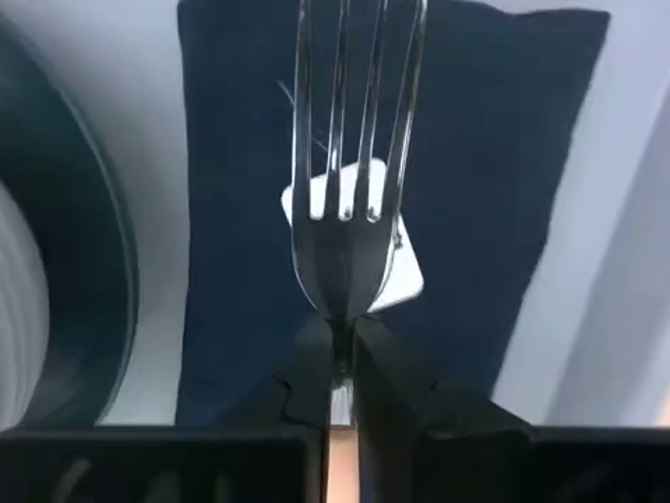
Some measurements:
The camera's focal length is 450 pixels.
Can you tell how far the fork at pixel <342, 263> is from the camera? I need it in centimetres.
I'd say 10.3 cm.
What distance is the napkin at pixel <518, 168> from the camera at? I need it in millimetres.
It's roughly 151 mm from the lens.
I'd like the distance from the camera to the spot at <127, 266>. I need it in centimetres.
Close to 16.0 cm.
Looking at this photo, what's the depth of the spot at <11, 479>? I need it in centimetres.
It's about 3.5 cm away.
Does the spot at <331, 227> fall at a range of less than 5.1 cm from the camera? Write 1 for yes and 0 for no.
0
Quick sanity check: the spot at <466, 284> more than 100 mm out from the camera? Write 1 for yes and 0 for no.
1
